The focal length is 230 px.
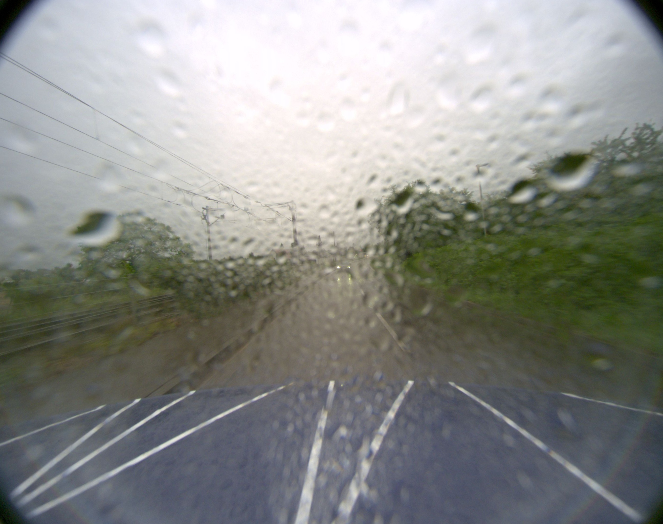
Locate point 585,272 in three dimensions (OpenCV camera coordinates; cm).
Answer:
(528, 17, 486)

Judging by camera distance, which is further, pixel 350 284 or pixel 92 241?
pixel 92 241

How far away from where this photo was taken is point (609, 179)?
1309cm

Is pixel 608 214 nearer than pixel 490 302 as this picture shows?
No

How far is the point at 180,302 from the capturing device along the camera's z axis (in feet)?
19.6

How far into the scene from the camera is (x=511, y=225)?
52.5 ft

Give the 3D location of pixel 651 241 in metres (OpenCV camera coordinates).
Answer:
(6.03, -0.44, 4.41)

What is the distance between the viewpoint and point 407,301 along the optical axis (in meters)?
9.19

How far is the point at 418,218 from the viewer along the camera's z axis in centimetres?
2241

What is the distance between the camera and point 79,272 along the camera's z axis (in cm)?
3102

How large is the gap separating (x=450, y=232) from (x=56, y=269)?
47.3 meters

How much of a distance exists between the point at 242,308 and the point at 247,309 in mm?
564

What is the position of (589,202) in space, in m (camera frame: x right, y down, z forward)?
(13.30, -3.23, 12.05)

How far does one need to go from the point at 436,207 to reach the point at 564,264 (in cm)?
1896

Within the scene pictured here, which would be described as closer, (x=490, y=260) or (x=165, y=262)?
(x=490, y=260)

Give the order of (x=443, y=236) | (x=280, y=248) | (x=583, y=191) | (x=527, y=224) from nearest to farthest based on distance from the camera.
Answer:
(x=583, y=191)
(x=527, y=224)
(x=443, y=236)
(x=280, y=248)

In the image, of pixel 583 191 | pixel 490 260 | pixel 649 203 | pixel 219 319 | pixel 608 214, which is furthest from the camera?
pixel 583 191

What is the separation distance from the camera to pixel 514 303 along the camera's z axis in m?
6.73

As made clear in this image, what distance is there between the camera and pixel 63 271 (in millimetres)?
29837

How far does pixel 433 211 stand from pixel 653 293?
21244 mm

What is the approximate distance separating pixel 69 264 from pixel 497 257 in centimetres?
4567

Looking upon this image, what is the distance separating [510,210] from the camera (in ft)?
54.1

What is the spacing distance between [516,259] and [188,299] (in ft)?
31.4
